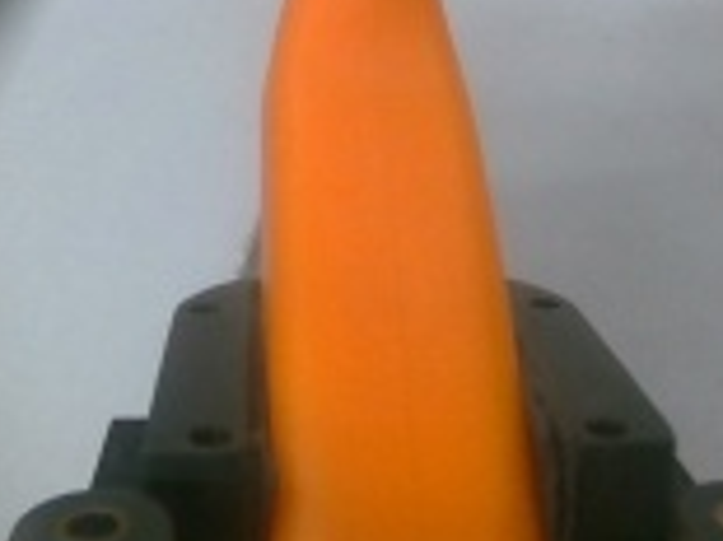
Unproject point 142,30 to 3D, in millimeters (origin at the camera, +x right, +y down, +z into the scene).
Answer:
(-49, -54, 225)

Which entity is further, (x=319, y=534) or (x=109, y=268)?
(x=109, y=268)

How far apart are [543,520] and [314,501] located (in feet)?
0.059

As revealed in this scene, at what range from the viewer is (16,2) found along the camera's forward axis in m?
0.249

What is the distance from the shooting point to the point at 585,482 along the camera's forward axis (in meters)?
0.076

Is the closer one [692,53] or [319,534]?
[319,534]

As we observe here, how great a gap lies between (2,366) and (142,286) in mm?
31

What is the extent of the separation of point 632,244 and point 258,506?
3.70 inches

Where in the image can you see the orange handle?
(394,324)

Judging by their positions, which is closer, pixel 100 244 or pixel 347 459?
pixel 347 459

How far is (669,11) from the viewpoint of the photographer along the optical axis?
0.176 meters

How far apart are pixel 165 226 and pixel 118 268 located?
0.012 m

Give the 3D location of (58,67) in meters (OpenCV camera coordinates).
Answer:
(-0.070, -0.047, 0.229)

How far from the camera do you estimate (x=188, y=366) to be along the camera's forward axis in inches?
3.50

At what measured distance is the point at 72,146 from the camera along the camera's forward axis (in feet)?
0.699

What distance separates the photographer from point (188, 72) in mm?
212

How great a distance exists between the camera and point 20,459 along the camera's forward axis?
17.3 centimetres

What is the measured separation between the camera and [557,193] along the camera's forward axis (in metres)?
0.164
